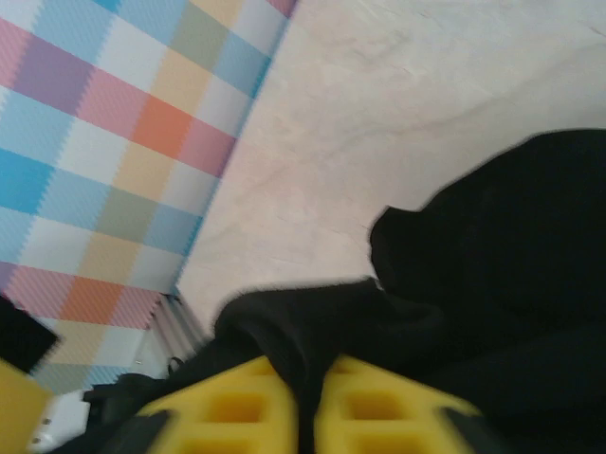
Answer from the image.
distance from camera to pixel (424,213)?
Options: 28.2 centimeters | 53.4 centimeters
28.2 centimeters
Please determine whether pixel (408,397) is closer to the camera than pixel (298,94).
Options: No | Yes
Yes
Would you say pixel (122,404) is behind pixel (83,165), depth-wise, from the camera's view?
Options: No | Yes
No
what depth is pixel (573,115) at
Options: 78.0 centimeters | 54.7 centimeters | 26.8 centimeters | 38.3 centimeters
26.8 centimeters
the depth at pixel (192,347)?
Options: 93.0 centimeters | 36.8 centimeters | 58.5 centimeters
58.5 centimeters
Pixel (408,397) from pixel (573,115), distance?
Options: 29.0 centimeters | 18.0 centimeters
29.0 centimeters
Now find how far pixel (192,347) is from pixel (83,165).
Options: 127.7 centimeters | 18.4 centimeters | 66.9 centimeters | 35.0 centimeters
35.0 centimeters
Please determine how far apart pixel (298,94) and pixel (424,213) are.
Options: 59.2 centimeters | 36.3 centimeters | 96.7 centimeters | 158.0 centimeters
36.3 centimeters
